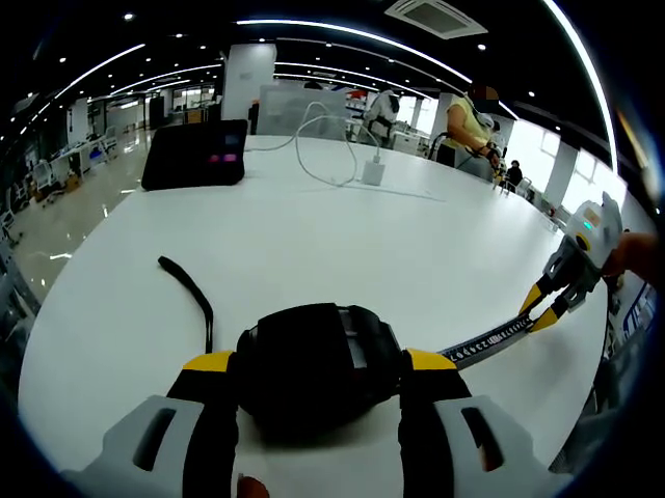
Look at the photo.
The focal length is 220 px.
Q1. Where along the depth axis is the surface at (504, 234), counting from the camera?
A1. ~17.8 inches

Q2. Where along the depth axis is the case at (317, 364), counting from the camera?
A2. ~2.9 inches

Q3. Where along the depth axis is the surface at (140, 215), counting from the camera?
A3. ~11.0 inches

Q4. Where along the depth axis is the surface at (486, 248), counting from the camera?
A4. ~14.3 inches

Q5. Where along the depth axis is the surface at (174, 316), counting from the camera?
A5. ~6.4 inches

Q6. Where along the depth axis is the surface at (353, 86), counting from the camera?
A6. ~207.0 inches

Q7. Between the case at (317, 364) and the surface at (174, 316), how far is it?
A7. ~6.5 inches

